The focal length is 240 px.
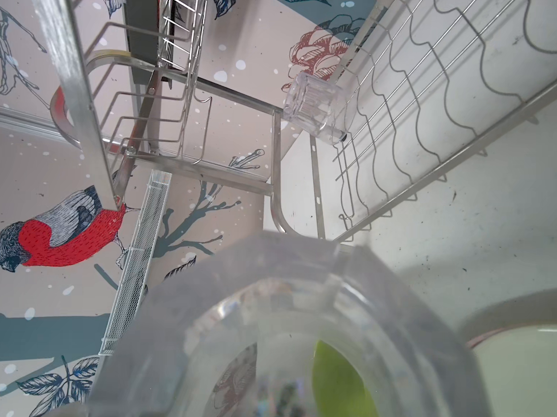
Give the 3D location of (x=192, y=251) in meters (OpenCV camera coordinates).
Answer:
(-0.271, 0.127, 0.797)

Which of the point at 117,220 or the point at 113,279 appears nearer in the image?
the point at 113,279

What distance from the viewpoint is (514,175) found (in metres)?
0.206

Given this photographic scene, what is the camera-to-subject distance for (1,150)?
2.296ft

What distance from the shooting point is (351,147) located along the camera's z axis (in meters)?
0.447

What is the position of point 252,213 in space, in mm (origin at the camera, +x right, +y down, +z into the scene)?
(-93, 16, 928)

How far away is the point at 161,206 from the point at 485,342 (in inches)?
29.99

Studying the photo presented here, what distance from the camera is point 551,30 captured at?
199 mm

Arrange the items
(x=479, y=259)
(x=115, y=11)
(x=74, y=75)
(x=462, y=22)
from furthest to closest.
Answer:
(x=115, y=11) → (x=462, y=22) → (x=479, y=259) → (x=74, y=75)

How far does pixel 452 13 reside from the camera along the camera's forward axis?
0.292m

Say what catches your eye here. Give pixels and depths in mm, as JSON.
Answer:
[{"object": "tumbler", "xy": [284, 333], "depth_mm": 118}]

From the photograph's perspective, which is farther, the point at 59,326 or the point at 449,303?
the point at 59,326

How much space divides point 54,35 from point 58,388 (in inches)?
29.97

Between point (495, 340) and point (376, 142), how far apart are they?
0.929 ft

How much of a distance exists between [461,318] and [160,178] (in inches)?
30.24

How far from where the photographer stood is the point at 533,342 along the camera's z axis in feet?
0.498

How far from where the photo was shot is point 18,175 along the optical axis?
694 millimetres

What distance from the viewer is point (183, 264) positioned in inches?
30.42
